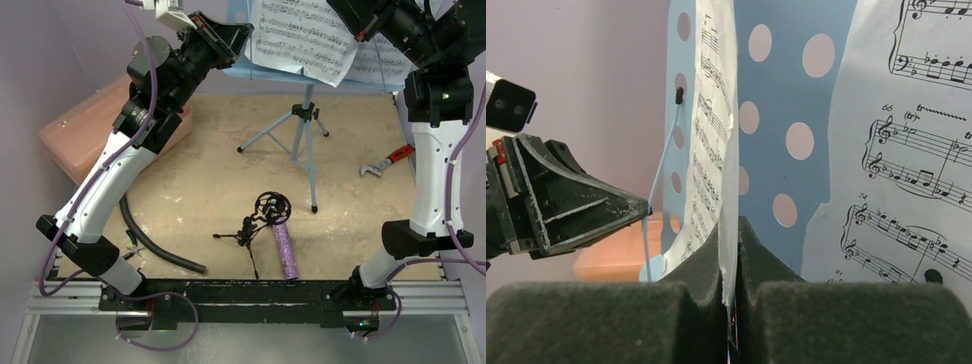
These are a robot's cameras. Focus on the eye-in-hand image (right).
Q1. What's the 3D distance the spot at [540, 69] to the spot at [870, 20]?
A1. about 77.2 cm

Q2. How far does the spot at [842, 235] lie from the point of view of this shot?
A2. about 15.8 cm

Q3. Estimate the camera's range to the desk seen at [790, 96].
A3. about 16.7 cm

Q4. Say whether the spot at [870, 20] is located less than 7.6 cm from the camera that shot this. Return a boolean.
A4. false

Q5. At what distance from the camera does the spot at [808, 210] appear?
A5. about 17.1 cm

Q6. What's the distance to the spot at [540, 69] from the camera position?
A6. about 72.7 cm

